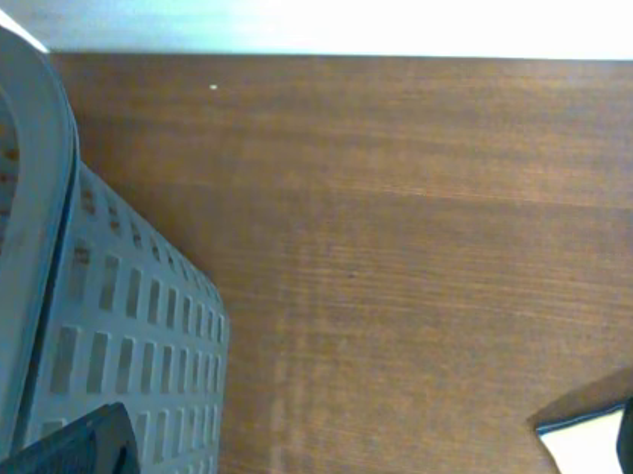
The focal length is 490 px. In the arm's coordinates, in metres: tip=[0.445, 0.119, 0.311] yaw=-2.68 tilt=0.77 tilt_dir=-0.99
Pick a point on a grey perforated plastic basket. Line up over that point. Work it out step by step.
Grey perforated plastic basket: pixel (22, 334)
Going straight down, the gripper lands at: (423, 413)
Error right in the picture ≈ -0.122 m
Error up in the picture ≈ 0.025 m
Picture right, in the arm's axes = (cos(yaw), sin(yaw)) = (cos(-2.68), sin(-2.68)) = (-0.895, -0.445)
Picture up, in the arm's axes = (-sin(yaw), cos(yaw)) = (0.445, -0.895)
Move = error right × picture right + error up × picture up = -0.122 × (-0.895, -0.445) + 0.025 × (0.445, -0.895) = (0.120, 0.032) m
Goal = tip + move = (0.445, 0.119) + (0.120, 0.032) = (0.565, 0.151) m
Length of the move = √(0.120² + 0.032²) = 0.124 m
Lined up to begin with (within 0.02 m)? 0.124 ≥ 0.02, so no
